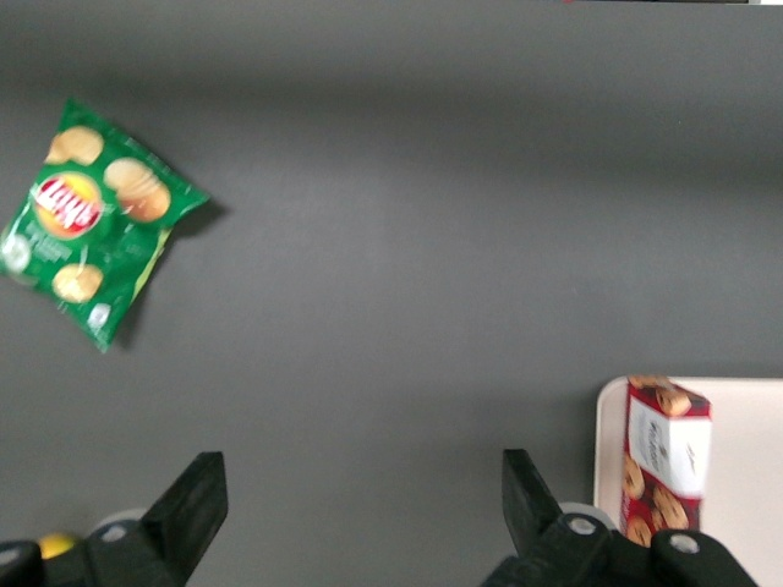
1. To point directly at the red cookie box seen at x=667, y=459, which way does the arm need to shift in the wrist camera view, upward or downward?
Down
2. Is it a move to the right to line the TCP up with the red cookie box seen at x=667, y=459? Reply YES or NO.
YES
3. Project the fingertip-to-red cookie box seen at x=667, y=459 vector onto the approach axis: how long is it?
Approx. 0.262 m
